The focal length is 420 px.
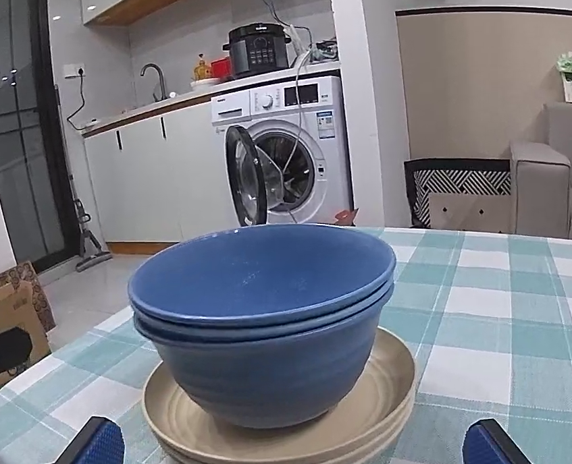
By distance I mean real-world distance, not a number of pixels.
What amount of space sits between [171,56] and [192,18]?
0.985ft

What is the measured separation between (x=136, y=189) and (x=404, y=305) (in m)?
2.139

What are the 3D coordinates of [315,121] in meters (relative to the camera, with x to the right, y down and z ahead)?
(0.112, -0.431, 1.559)

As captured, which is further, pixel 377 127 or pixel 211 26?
pixel 211 26

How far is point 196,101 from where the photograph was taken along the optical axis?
1907 millimetres

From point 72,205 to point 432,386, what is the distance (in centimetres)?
253.2

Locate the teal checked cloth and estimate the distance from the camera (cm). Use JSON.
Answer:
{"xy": [544, 353], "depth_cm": 30.1}

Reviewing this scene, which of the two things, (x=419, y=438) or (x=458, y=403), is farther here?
(x=458, y=403)

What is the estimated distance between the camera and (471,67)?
1682 millimetres

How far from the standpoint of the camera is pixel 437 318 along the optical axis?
393 millimetres

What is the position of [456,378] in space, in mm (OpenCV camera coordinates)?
(137, 112, 294)

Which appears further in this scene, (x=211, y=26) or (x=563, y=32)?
(x=211, y=26)

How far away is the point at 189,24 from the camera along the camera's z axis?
237.6cm

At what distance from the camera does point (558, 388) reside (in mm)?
253

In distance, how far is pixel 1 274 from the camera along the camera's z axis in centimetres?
141.0

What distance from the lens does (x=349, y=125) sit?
1.540 m

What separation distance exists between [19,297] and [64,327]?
39.6cm

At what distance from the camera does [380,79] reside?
1.535m
